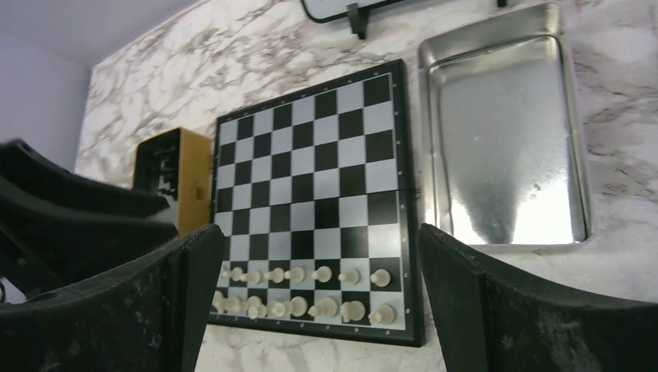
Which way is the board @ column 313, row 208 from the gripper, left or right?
Left.
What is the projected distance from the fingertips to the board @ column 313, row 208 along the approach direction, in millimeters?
About 140 millimeters.
